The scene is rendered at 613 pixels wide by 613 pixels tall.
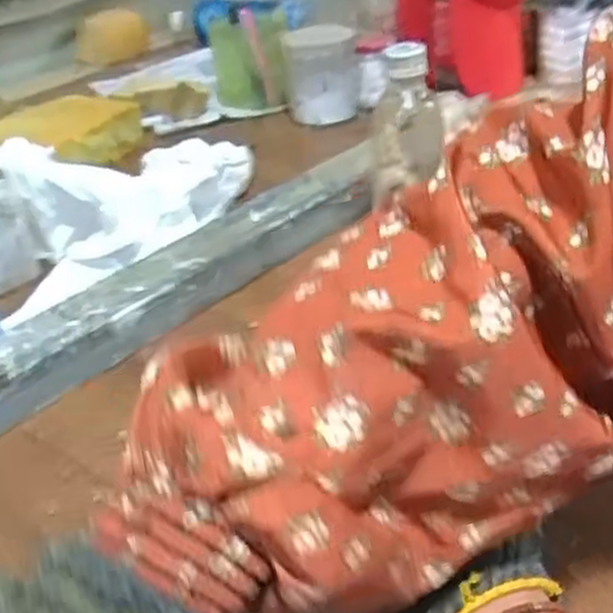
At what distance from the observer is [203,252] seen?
2.246 feet

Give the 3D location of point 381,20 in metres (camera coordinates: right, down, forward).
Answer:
(0.101, -0.369, 1.156)

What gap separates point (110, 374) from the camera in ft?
2.05

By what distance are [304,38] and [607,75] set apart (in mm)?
751

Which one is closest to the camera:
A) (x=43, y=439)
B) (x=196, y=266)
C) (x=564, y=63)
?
(x=43, y=439)

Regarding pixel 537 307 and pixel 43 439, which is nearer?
pixel 537 307

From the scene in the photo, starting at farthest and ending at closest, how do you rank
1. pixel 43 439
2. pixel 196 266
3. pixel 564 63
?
1. pixel 564 63
2. pixel 196 266
3. pixel 43 439

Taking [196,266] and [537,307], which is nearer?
[537,307]

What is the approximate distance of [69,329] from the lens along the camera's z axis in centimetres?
60.6

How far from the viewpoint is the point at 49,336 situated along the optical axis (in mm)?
603

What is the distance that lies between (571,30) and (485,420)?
88.7 centimetres

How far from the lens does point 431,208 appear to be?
26.7 centimetres

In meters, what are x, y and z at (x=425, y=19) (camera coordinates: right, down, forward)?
(0.144, -0.339, 1.054)

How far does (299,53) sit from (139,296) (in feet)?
1.45

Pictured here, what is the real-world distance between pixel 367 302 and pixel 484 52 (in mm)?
811

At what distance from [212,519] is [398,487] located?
0.260 ft

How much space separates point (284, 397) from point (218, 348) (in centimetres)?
5.5

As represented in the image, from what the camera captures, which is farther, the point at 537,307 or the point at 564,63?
the point at 564,63

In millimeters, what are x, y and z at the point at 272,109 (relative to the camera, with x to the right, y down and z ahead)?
(-41, -241, 1091)

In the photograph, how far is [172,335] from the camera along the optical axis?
0.66 meters

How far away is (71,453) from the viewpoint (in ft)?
1.79

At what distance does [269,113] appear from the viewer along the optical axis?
1.08 metres

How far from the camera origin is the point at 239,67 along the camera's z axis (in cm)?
107.9
